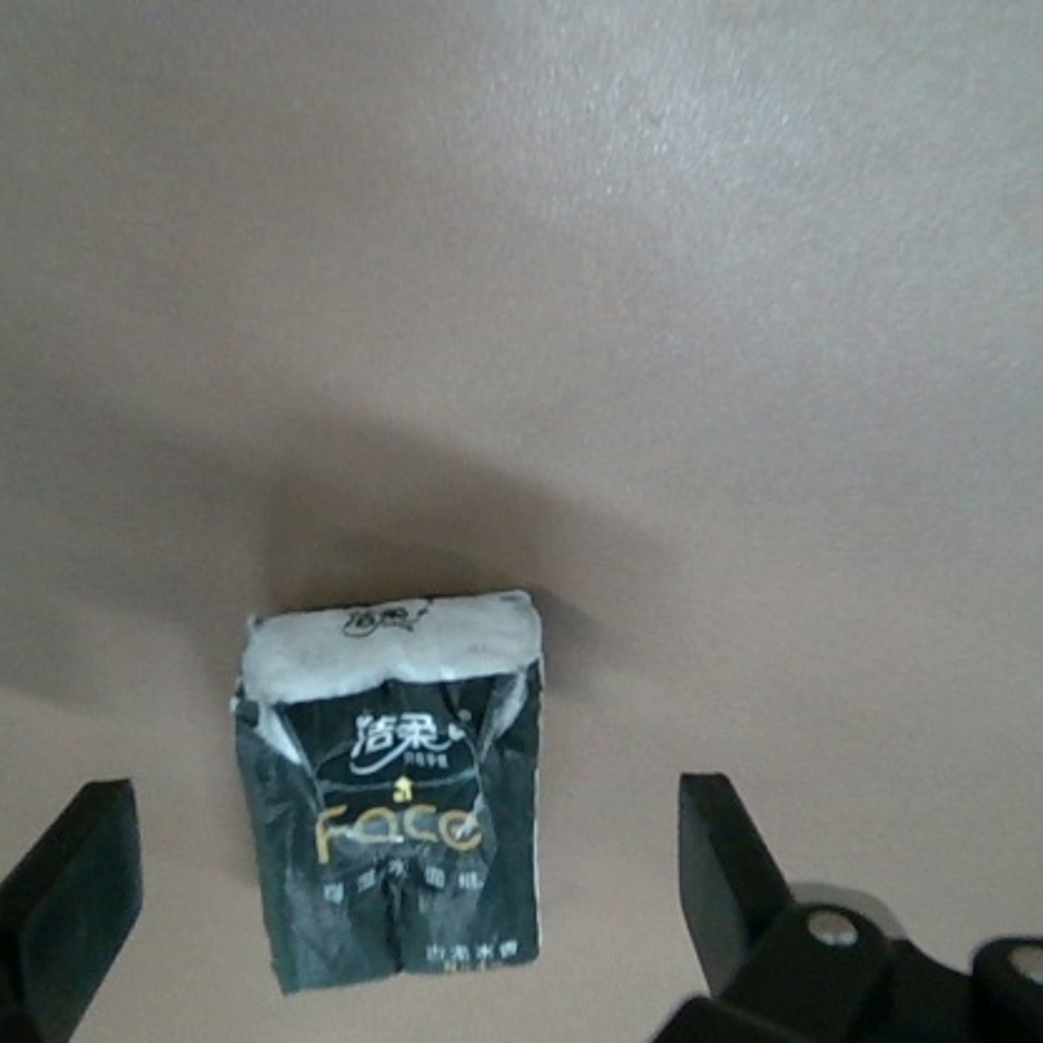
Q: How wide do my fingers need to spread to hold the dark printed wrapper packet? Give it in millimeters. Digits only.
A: 49
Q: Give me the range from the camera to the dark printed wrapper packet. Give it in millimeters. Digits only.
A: 161
